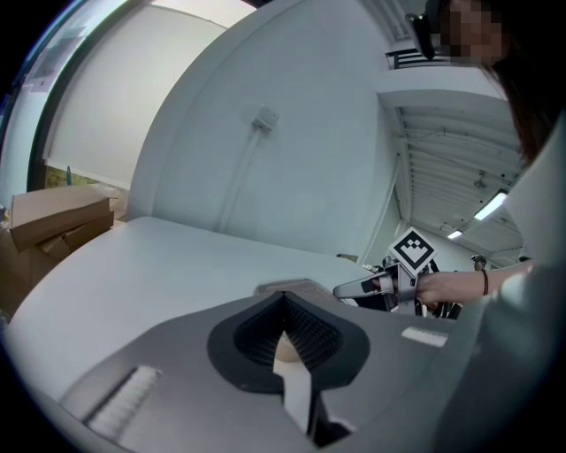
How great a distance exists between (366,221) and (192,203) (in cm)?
165.7

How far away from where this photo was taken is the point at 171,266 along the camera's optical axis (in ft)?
0.729

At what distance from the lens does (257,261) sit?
1.327 ft

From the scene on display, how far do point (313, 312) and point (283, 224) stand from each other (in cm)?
64.5

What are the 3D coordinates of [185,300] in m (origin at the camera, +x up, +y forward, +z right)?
(-0.126, 0.179, -0.164)

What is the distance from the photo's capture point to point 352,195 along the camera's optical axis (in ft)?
3.396

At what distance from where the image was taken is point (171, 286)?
18.6 centimetres

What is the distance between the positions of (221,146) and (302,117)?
42.8cm

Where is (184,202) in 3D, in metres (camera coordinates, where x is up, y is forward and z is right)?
(0.085, 0.415, -0.354)

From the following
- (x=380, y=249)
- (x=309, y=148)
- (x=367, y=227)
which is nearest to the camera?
(x=309, y=148)

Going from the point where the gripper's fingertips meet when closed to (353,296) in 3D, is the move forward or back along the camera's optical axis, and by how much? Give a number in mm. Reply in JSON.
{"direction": "forward", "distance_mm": 101}

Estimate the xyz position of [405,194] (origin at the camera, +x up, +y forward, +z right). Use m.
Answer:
(0.779, 2.563, 3.034)

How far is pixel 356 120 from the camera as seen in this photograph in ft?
2.592

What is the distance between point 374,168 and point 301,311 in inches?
62.58

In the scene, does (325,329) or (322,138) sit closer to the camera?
(325,329)

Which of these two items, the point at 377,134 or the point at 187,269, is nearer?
the point at 187,269

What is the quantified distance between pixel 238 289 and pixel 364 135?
4.462 feet

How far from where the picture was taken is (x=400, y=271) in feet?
0.533

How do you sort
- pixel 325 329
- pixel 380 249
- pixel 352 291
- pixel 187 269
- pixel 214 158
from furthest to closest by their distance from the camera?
pixel 380 249 → pixel 214 158 → pixel 187 269 → pixel 352 291 → pixel 325 329

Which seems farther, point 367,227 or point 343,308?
point 367,227

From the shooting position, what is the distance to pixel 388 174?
153.0 cm

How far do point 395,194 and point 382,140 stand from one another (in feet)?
7.590

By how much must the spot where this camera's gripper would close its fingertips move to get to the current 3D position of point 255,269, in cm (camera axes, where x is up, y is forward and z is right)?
(-6.8, 24.5, -8.3)

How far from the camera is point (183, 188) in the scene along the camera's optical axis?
40.0cm

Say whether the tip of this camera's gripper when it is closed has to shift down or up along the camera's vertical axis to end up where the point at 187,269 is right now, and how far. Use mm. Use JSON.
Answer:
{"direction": "down", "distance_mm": 40}

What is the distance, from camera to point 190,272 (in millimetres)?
240

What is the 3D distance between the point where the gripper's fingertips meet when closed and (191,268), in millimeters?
252
